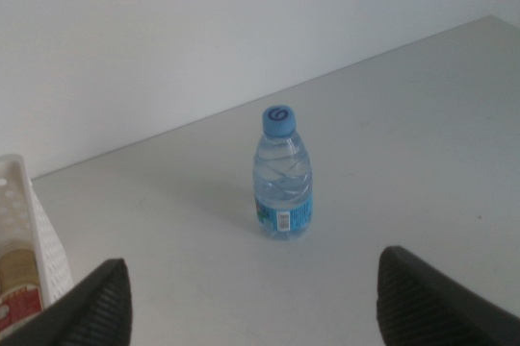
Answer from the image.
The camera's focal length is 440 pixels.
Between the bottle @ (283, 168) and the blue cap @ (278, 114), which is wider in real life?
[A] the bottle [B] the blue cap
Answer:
A
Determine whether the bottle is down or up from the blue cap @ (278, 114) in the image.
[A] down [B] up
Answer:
A
